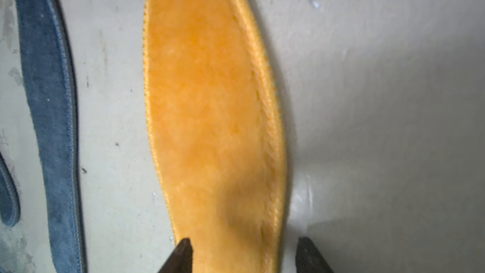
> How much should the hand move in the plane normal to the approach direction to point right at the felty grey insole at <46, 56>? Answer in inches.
To center the felty grey insole at <46, 56> on the tool axis, the gripper moves 6.2in left and 1.8in up.
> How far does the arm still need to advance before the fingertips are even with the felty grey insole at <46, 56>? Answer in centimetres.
In the gripper's forward direction, the gap from the tips to the felty grey insole at <46, 56> measures 12.3cm.
